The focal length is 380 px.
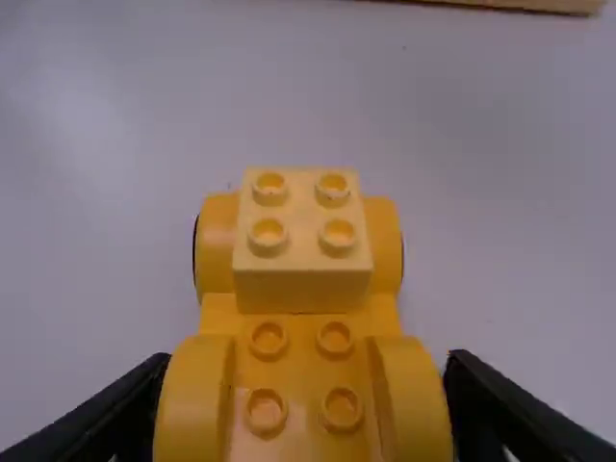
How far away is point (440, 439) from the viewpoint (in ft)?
0.23

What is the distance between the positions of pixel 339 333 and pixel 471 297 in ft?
0.19

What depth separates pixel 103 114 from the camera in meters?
0.19

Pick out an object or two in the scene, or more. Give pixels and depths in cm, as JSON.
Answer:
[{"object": "paler four-stud block", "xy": [303, 242], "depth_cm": 9.1}]

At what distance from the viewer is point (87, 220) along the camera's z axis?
0.473 feet

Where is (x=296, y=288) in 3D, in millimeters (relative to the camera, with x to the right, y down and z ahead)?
(-3, 13, 91)

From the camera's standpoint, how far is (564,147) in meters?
0.19

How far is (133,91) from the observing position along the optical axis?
20.9 cm

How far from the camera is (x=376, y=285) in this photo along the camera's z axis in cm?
10.5

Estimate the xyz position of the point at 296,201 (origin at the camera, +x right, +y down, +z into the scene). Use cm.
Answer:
(-0.3, -0.9, 9.9)

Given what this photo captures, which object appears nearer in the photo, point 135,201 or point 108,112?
point 135,201

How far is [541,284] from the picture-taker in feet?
0.44

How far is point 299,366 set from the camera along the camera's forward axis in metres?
0.09

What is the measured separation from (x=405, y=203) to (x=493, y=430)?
0.328 ft

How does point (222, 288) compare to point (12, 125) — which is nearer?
point (222, 288)

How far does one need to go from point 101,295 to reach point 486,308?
0.419ft

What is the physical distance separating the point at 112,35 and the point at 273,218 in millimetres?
250

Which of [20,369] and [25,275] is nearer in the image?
[20,369]
